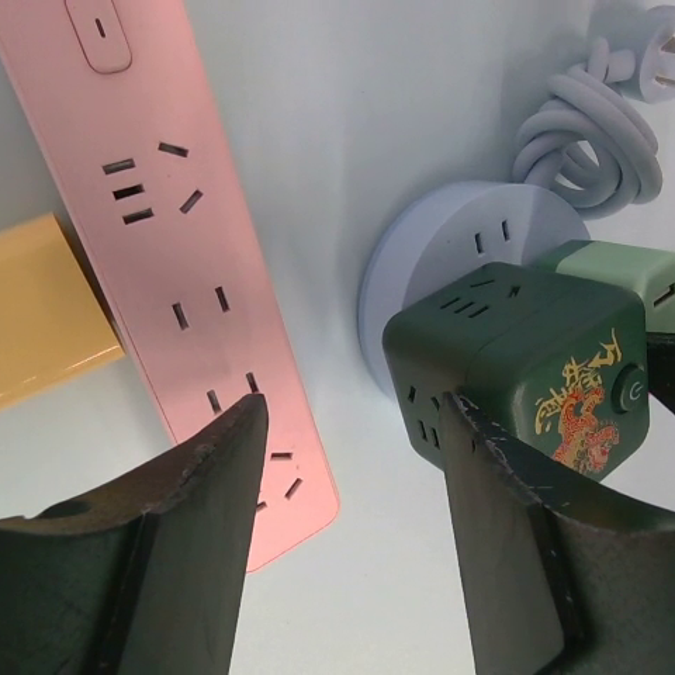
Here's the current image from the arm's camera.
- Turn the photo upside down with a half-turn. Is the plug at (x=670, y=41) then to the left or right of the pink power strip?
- left
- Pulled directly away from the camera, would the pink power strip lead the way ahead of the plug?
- no
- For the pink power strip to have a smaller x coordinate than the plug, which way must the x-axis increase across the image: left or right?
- right
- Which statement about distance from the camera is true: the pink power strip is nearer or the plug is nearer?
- the pink power strip is nearer
